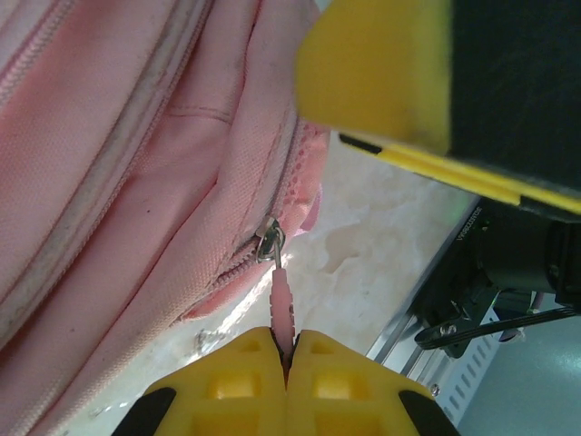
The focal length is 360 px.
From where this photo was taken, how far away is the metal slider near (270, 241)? 9.9 centimetres
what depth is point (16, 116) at 7.2 centimetres
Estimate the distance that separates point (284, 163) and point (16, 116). 6.1 centimetres
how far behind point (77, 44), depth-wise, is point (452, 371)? 23.0 centimetres
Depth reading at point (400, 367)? 28.2 centimetres
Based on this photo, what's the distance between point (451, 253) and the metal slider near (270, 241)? 25.6 centimetres
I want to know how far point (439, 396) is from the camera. 30.1 centimetres
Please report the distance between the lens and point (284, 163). 9.9 centimetres
